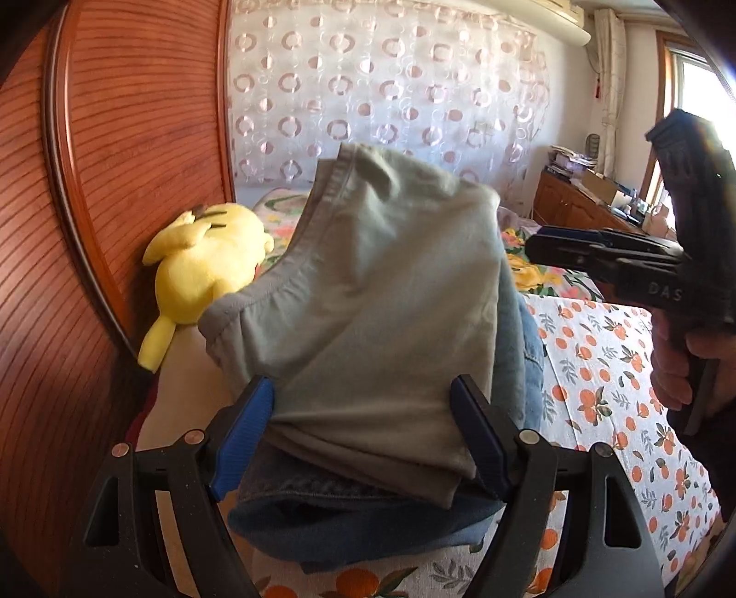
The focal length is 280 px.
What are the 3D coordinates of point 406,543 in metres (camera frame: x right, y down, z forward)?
(0.020, 0.102, 0.093)

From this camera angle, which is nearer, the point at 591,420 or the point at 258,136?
the point at 591,420

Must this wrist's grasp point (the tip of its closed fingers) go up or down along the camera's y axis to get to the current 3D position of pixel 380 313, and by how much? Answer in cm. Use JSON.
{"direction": "up", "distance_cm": 3.3}

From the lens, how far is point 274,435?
104 mm

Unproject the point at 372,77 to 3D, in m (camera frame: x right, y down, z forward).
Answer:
(0.069, -1.458, 1.343)

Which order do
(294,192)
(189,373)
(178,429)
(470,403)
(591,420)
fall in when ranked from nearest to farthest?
(470,403) → (591,420) → (178,429) → (189,373) → (294,192)

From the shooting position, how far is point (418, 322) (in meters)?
0.125

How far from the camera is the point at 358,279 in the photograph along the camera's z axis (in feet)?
0.468

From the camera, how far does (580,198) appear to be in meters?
1.370

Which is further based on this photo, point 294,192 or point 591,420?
point 294,192

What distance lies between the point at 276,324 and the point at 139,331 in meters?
0.590

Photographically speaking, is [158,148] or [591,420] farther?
[158,148]

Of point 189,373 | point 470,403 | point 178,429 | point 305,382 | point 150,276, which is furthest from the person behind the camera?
point 150,276

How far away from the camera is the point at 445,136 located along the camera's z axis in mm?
1619

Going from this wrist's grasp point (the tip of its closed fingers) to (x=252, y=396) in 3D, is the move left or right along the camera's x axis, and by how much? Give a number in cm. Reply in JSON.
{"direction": "left", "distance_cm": 3.8}

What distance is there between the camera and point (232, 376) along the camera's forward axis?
10.7cm

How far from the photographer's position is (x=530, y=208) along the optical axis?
1889 millimetres

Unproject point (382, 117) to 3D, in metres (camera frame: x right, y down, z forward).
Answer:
(0.139, -1.242, 1.537)

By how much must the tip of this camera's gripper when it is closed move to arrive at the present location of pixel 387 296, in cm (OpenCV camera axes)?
(1.2, -4.1, 0.1)

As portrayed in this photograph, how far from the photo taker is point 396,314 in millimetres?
127

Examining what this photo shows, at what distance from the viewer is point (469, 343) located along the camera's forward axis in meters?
0.117

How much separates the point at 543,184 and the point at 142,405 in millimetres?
2555

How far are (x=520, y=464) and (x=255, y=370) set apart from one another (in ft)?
0.331

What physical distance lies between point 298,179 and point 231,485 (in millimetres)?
2020

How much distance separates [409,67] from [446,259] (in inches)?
74.99

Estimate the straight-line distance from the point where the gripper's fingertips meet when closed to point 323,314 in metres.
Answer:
0.037

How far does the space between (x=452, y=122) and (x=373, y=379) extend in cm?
202.0
